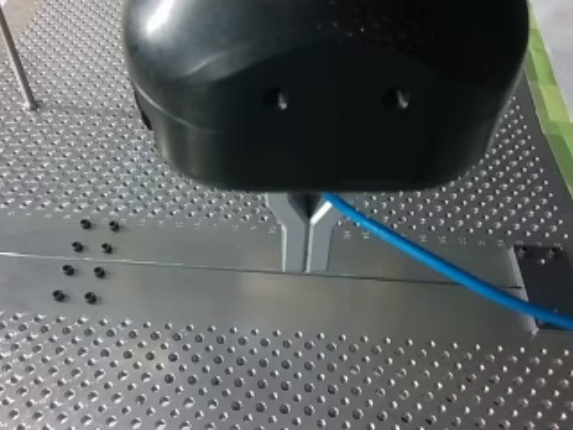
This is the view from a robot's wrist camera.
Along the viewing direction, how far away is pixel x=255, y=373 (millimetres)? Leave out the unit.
468
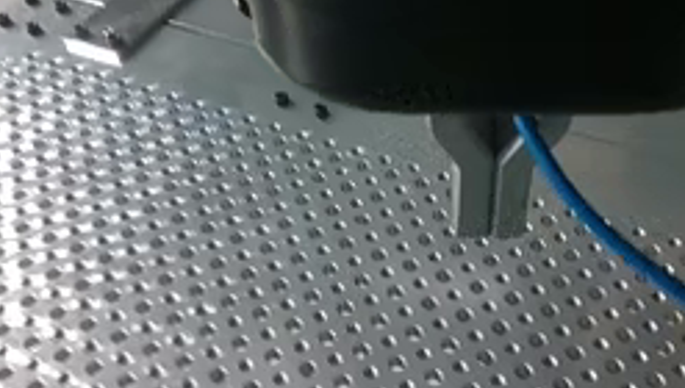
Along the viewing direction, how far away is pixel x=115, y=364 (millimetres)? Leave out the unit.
442
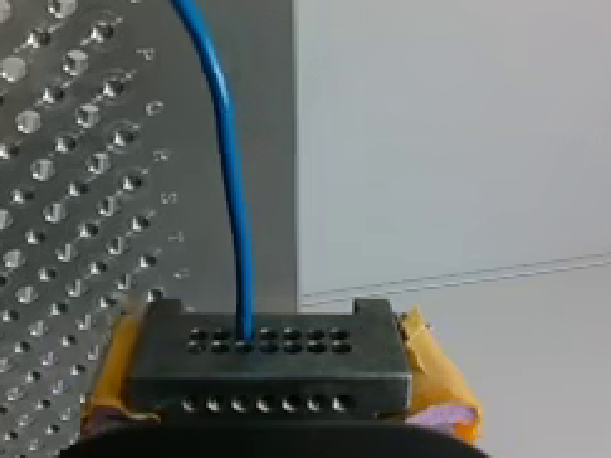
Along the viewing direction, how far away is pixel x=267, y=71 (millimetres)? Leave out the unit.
260
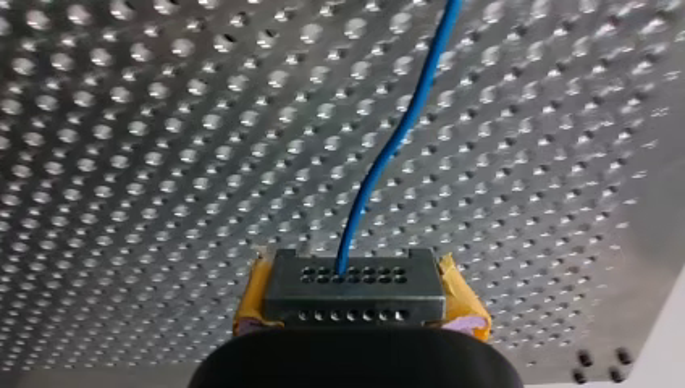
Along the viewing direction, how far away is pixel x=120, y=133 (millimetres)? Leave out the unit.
260
